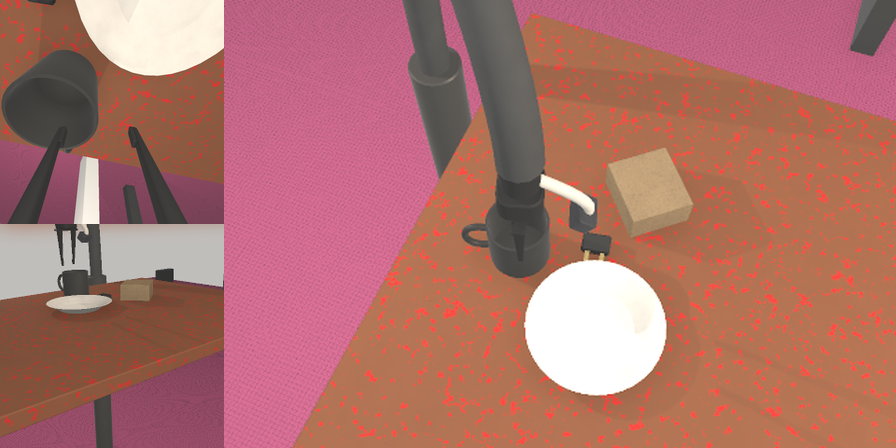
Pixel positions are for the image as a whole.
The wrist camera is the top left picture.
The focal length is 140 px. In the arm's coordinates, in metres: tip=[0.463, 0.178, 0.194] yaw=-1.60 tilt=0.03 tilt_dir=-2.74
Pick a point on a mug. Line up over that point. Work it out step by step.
Mug: at (54, 100)
Going straight down, the gripper lands at: (96, 74)
Error right in the image ≈ -0.067 m
Error up in the image ≈ -0.041 m
Image right, in the arm's axes = (cos(yaw), sin(yaw)) = (cos(-1.60), sin(-1.60)) = (-0.029, -1.000)
Image up, in the arm's axes = (-sin(yaw), cos(yaw)) = (1.000, -0.029)
Move = error right · image right + error up · image up = -0.067 · (-0.029, -1.000) + (-0.041) · (1.000, -0.029) = (-0.039, 0.068) m
Target = tip + move = (0.463, 0.178) + (-0.039, 0.068) = (0.424, 0.246) m
Distance to move = √((-0.039)² + 0.068²) = 0.078 m
Lined up before moving (within 0.02 m)? 0.078 ≥ 0.02, so no
